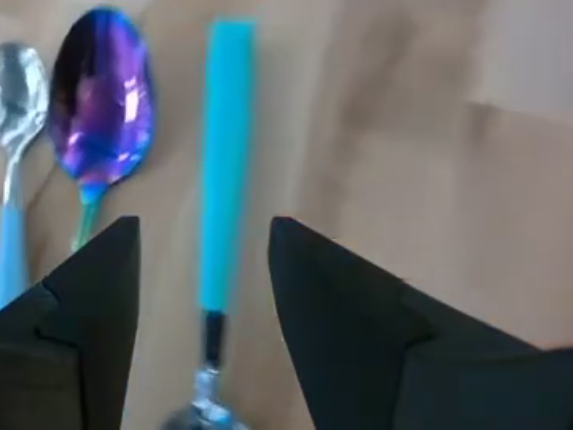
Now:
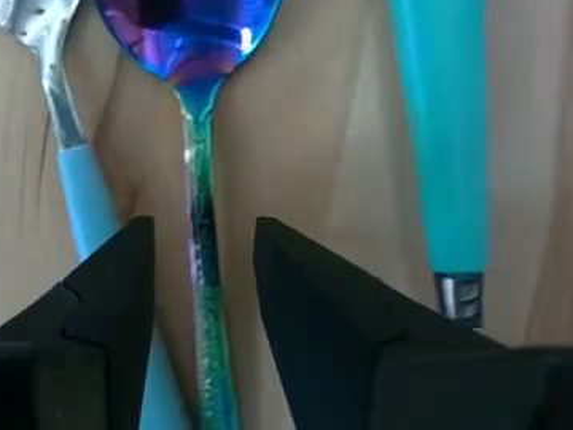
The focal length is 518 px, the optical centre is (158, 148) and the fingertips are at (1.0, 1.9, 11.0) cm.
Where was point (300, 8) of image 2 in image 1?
[158, 157]
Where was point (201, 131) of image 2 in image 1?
[88, 214]
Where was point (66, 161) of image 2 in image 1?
[5, 218]
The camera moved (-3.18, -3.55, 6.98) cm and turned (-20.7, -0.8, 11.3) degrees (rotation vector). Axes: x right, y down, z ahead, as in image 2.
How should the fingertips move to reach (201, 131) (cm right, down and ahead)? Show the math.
Match in image 1: (88, 214)
Lens distortion: small
With the camera's turn undone = (88, 214) rotated by (20.7, 0.8, -11.3) degrees = (90, 38)
Parallax in x = 90 − 201 = -111 px
Pixels from centre = 90 − 158 = -68 px
Depth = (focal length × move right − pixels from centre × move ahead) ÷ parallax = (518 × (-3.18) − (-68) × 6.98) ÷ (-111) = (-1647.24 − (-474.64)) ÷ (-111) = -1172.6 ÷ (-111) = 10.6 cm
Right of the camera = (x − centre x) × depth ÷ focal length = (201 − 158) × 10.6 ÷ 518 = 0.9 cm
Down from the camera = (y − centre y) × depth ÷ focal length = (131 − 148) × 10.6 ÷ 518 = -0.3 cm
From the fingertips = (right, down, depth) − fingertips = (0.9, -0.3, 10.6) − (1.0, 1.9, 11.0) = (-0.1, -2.2, -0.4) cm
Between the fingers? no
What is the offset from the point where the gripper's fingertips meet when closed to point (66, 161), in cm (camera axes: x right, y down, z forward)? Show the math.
Match in image 1: (5, 218)
Lens distortion: small
With the camera's turn undone = (5, 218) rotated by (20.7, 0.8, -11.3) degrees = (10, 58)
Parallax in y = 58 − 161 = -103 px
Pixels from centre = 58 − 148 = -90 px
Depth = (focal length × move down − pixels from centre × move ahead) ÷ parallax = (518 × (-3.55) − (-90) × 6.98) ÷ (-103) = (-1838.9 − (-628.2)) ÷ (-103) = -1210.7 ÷ (-103) = 11.8 cm
Right of the camera = (x − centre x) × depth ÷ focal length = (66 − 158) × 11.8 ÷ 518 = -2.1 cm
Down from the camera = (y − centre y) × depth ÷ focal length = (161 − 148) × 11.8 ÷ 518 = 0.3 cm
From the fingertips = (right, down, depth) − fingertips = (-2.1, 0.3, 11.8) − (1.0, 1.9, 11.0) = (-3.1, -1.6, 0.8) cm
Between the fingers? maybe
